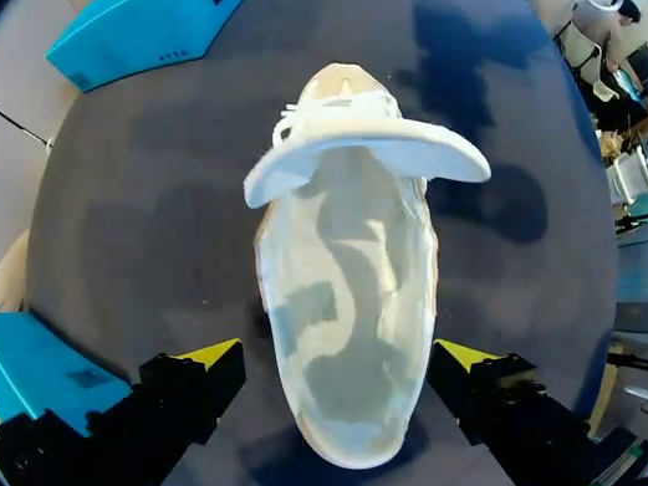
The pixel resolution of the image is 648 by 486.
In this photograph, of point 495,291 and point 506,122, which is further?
point 506,122

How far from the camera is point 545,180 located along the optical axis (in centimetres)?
22.7

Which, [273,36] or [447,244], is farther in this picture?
[273,36]

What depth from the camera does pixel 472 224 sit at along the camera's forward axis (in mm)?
221

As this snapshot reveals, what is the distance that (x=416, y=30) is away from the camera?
0.865ft

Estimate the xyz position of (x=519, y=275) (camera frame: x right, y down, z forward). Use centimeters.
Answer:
(19.7, 3.3, 21.2)

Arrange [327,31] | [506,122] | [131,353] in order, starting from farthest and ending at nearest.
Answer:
[327,31] → [506,122] → [131,353]

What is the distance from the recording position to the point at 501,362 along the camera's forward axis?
6.4 cm

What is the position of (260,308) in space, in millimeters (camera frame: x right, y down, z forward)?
(-54, 56, 215)

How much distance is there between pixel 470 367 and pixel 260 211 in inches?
7.91

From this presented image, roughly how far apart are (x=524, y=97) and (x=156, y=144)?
0.481 m

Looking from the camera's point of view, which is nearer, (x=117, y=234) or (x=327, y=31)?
(x=117, y=234)

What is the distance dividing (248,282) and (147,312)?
0.119 metres

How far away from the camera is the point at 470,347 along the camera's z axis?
0.668 feet

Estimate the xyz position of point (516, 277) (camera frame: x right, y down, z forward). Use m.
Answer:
(0.193, 0.035, 0.212)

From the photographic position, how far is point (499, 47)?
26.2 centimetres

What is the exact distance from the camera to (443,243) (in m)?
0.219

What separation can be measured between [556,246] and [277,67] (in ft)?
1.262

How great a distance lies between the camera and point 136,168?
0.786 feet

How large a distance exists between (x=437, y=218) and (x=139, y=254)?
0.296 meters

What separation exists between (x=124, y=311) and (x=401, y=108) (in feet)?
1.191

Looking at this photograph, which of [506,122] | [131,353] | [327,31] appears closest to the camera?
[131,353]

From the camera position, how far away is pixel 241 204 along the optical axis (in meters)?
0.229
